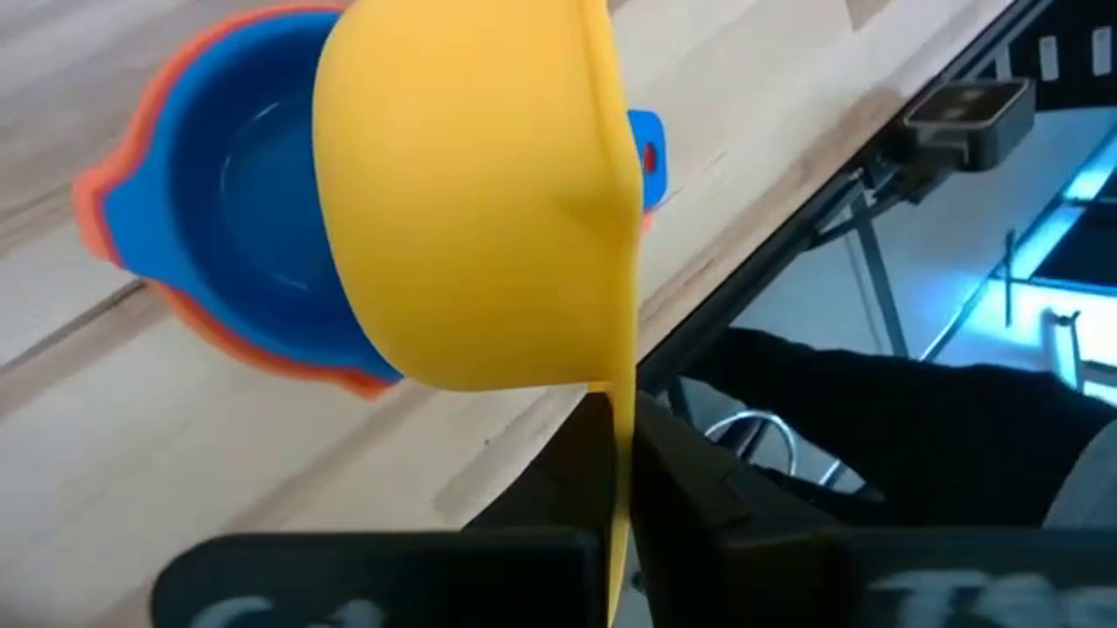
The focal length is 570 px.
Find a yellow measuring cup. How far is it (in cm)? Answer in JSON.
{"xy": [472, 192], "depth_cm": 7.3}
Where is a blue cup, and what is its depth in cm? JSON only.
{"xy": [236, 192], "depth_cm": 12.3}
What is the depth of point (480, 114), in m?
0.072
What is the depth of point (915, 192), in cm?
27.9
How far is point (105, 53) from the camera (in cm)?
13.8
